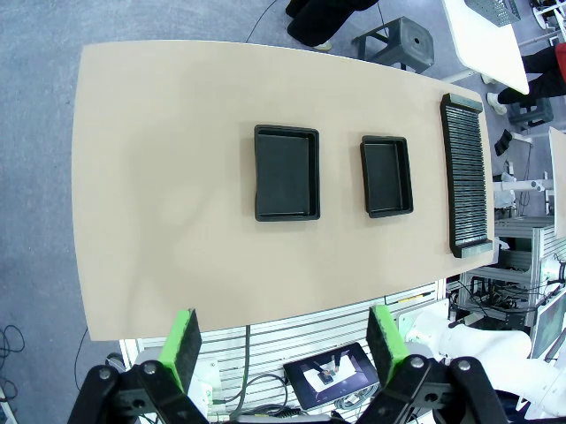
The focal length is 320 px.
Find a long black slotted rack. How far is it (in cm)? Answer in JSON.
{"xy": [458, 110], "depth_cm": 83.2}
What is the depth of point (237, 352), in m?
0.770
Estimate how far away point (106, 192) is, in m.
0.531
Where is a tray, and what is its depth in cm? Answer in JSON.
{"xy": [287, 189], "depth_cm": 66.0}
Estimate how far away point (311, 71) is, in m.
0.676
